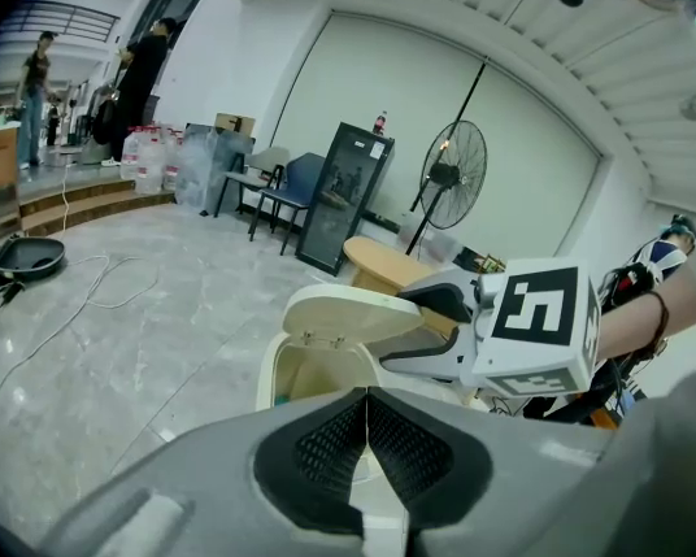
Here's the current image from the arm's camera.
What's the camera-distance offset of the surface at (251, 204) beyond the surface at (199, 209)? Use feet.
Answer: 1.5 feet, approximately.
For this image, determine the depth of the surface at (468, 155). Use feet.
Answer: Approximately 3.7 feet.
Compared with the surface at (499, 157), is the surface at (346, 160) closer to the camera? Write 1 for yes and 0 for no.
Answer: 1
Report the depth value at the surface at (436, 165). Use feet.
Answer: About 4.0 feet.
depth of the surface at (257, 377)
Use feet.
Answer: It's 2.1 feet away.
